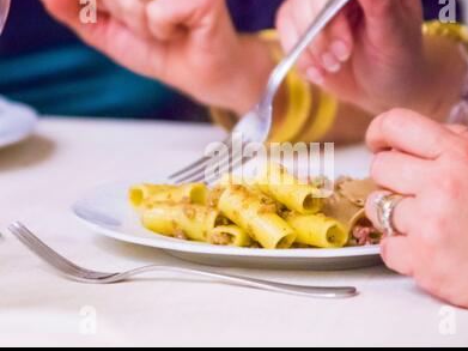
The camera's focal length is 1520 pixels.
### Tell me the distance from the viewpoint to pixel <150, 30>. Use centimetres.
about 118.3 centimetres

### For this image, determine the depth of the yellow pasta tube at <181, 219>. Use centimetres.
about 86.4 centimetres

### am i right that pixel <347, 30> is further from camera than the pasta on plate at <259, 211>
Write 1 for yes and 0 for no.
1

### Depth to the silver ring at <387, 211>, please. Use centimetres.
about 82.4 centimetres

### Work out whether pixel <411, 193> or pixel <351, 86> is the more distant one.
pixel <351, 86>

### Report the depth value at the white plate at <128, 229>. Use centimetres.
about 88.1 centimetres

